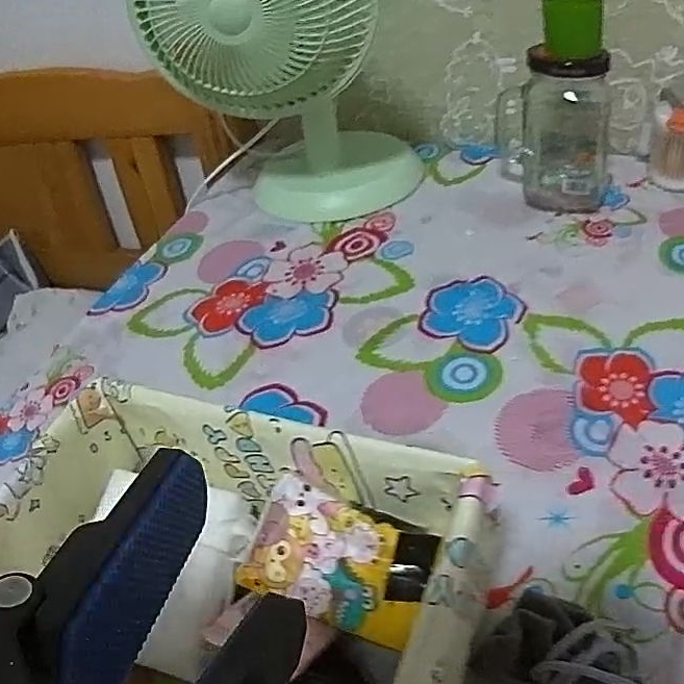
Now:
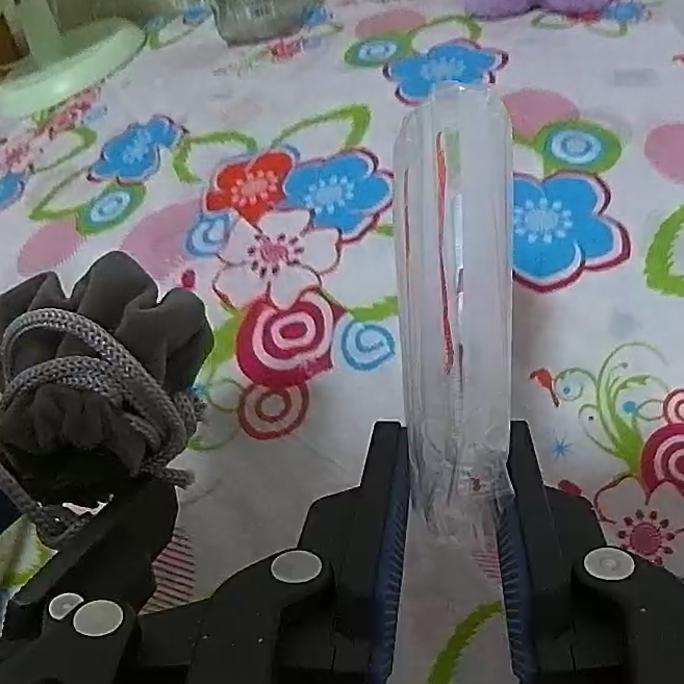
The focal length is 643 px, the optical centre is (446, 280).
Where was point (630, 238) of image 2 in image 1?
out of view
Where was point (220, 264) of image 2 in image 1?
[613, 467]
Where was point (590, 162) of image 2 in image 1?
out of view
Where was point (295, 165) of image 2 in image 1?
[653, 373]
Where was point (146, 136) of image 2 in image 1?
[479, 298]
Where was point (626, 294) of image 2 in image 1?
out of view
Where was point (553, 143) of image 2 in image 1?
out of view
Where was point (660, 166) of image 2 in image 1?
out of view
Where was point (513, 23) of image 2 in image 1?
out of view
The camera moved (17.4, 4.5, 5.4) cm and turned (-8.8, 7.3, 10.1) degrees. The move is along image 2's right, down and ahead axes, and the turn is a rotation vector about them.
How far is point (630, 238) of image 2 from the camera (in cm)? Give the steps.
Match in image 1: out of view, so can't triangulate
Depth ≈ 28.7 cm
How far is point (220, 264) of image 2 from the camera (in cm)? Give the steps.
Match in image 1: (613, 467)
Lens distortion: too large to triangulate
Depth ≈ 30.8 cm
